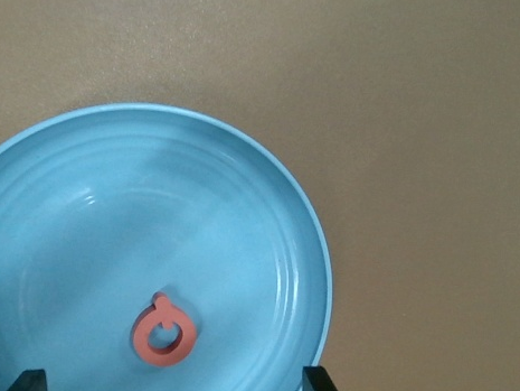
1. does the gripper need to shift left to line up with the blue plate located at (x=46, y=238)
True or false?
true
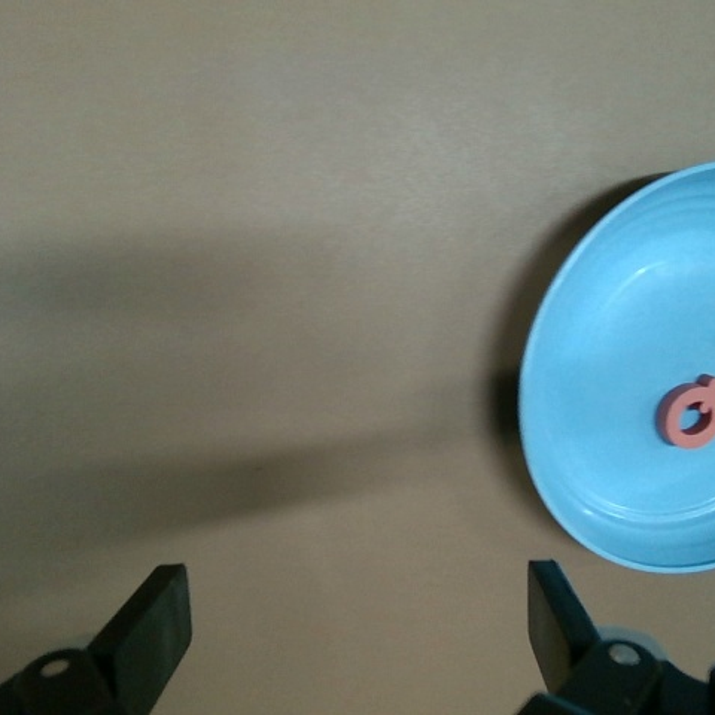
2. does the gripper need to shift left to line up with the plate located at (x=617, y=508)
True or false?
false
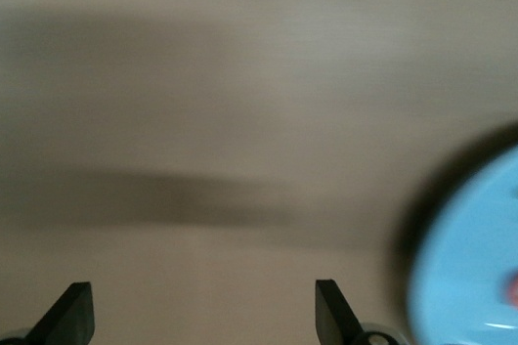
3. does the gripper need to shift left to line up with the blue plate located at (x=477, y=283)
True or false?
false
